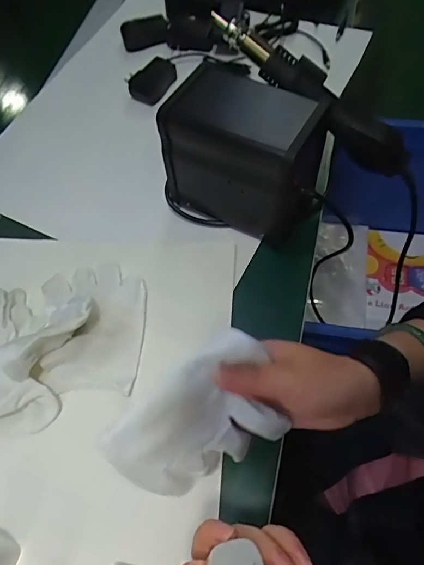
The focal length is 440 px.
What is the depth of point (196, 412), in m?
0.288
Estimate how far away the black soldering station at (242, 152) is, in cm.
48.6
